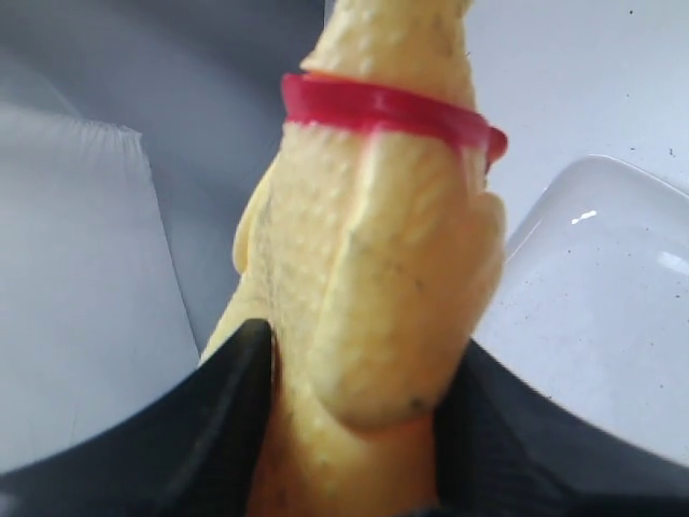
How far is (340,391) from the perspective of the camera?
0.085 meters

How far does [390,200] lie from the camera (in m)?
0.082

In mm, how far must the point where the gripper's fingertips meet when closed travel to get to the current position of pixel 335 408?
33

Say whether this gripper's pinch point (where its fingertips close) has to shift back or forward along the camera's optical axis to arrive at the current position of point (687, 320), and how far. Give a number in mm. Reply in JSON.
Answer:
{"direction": "forward", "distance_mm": 133}

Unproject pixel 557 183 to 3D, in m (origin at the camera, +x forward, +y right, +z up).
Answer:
(0.329, 0.133, 0.032)

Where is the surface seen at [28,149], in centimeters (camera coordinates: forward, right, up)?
(55.4, -32.5, 8.8)

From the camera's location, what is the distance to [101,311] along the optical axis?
21.48 inches

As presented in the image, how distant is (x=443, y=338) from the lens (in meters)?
0.088

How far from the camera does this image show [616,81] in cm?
31.0

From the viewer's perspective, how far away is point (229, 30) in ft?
2.155

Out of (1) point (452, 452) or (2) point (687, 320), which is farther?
(2) point (687, 320)

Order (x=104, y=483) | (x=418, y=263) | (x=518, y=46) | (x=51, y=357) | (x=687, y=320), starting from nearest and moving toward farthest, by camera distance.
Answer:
(x=104, y=483)
(x=418, y=263)
(x=687, y=320)
(x=518, y=46)
(x=51, y=357)

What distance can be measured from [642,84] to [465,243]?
0.885ft

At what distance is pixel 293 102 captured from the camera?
0.089 meters

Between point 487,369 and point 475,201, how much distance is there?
0.029m

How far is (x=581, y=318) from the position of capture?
29.8 centimetres

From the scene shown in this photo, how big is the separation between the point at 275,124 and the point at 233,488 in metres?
0.604

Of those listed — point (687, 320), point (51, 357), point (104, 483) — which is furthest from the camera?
point (51, 357)

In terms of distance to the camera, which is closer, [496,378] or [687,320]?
[496,378]

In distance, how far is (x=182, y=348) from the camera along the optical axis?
1.864ft

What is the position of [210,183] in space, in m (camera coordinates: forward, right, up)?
(0.616, -0.154, 0.059)

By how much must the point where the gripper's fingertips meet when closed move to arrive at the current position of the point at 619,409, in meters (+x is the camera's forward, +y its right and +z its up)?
(0.152, 0.139, -0.057)

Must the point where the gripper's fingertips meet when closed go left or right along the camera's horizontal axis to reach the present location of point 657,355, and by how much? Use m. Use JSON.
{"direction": "right", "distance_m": 0.152}

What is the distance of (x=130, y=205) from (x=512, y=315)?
0.423 metres

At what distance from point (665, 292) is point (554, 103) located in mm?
140

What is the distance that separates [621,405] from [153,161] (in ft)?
1.674
